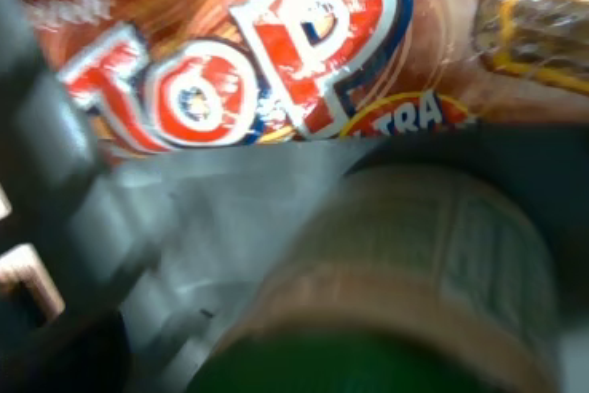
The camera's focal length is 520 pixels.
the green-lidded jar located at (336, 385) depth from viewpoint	2.7 inches
